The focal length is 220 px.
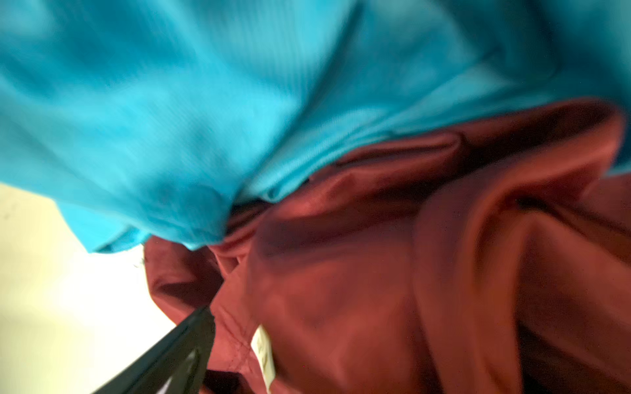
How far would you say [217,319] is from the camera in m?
0.17

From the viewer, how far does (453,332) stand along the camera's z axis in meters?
0.08

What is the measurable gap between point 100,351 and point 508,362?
345mm

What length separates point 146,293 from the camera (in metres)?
0.24

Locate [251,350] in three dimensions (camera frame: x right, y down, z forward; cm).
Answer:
(-4.9, 10.6, 15.7)

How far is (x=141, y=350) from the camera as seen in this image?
0.22 metres

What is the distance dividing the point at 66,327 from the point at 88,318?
2.5 centimetres

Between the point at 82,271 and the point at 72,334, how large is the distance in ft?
0.20

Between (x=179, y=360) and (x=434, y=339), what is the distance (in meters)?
0.10

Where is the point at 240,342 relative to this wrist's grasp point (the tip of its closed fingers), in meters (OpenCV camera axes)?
(-0.057, 0.052, 0.066)

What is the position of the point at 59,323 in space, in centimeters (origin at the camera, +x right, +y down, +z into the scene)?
(-28.4, 13.5, 24.0)

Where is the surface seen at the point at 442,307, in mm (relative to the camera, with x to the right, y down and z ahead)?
(52, 46, 94)

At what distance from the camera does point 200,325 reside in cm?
8.7

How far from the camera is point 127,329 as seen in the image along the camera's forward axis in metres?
0.23

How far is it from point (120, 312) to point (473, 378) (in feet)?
1.05

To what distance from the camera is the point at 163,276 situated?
0.631ft

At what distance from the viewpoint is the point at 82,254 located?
261mm

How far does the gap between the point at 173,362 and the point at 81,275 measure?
0.962ft

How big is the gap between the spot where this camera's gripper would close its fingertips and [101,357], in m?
0.28

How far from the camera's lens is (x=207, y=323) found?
92mm

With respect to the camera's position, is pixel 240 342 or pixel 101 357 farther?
pixel 101 357
